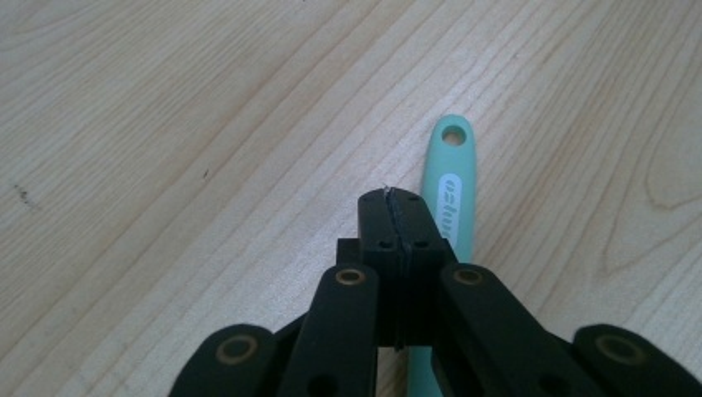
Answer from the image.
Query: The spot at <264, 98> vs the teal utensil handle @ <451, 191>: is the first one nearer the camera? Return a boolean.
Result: false
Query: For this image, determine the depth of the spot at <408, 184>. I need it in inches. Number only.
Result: 4.8
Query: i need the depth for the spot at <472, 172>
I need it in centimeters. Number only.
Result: 11.6
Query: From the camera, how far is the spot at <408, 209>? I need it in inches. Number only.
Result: 3.5
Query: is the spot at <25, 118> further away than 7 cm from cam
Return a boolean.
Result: true
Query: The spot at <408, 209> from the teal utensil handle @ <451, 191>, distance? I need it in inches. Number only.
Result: 1.2
